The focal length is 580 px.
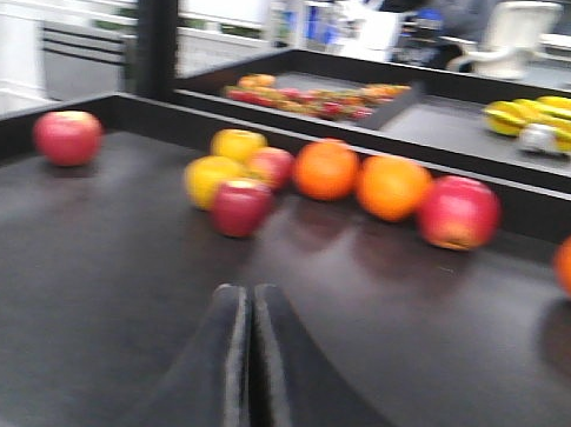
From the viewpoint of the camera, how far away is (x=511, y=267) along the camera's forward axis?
78.6 cm

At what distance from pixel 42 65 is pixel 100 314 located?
6.311 ft

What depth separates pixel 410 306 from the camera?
0.668 metres

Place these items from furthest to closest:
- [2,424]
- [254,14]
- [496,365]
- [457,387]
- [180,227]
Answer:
1. [254,14]
2. [180,227]
3. [496,365]
4. [457,387]
5. [2,424]

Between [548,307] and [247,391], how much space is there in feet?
2.191

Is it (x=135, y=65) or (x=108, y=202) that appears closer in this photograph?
(x=108, y=202)

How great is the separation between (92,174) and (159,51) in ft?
1.079

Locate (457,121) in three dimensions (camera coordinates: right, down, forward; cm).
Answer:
(42.1, -22.7, 145.5)

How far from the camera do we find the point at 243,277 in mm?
683

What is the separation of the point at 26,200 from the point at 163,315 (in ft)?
1.114

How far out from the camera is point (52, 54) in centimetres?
217.2

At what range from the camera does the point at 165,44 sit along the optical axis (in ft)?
3.653

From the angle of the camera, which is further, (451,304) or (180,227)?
(180,227)

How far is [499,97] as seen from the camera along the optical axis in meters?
1.615

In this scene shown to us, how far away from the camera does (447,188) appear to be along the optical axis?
2.559ft

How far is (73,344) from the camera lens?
53.7cm

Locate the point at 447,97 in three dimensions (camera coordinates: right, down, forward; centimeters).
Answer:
(46.0, -33.3, 168.0)

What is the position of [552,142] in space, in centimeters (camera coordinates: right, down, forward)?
(55.4, -14.9, 125.2)

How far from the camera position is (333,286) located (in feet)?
2.256

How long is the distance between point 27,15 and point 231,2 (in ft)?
3.416

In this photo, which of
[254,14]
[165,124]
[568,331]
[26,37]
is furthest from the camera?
[26,37]

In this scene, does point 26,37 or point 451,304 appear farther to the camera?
point 26,37

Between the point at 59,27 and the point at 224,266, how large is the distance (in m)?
1.797
